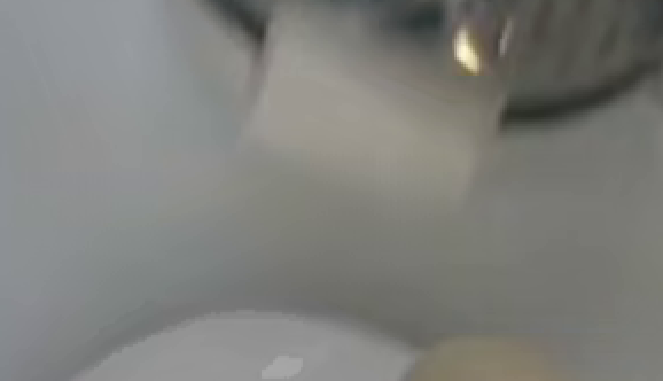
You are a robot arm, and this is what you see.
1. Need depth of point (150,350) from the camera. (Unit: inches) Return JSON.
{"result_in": 16.0}
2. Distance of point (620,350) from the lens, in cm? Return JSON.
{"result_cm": 44.1}
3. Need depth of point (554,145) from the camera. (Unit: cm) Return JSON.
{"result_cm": 46.2}
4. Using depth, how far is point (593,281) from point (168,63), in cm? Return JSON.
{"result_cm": 27.6}
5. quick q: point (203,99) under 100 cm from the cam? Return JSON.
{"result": true}
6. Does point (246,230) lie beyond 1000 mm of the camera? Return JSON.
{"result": false}
